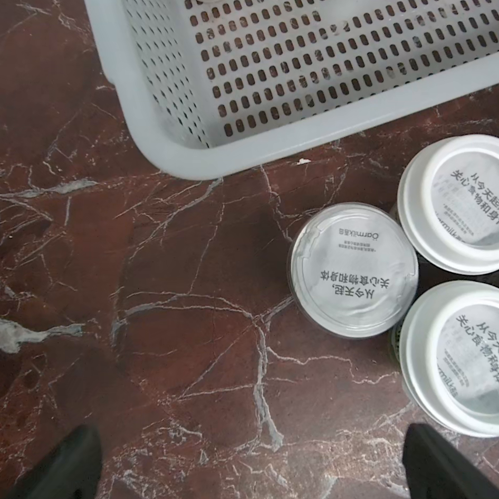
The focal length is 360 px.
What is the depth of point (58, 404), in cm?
25.1
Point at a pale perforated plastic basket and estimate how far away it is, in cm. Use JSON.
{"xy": [422, 12], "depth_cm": 28.5}
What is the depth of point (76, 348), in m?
0.26
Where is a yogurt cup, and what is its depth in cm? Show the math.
Position in the image: (352, 265)
Edges: (298, 304), (406, 238)
Apparent size = √((406 − 298)² + (304 − 238)²) = 127 px
Actual size ≈ 7.1 cm
Distance from the camera = focal length × actual size ÷ apparent size = 360 × 7.1 ÷ 127 = 20.1 cm
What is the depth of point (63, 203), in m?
0.28
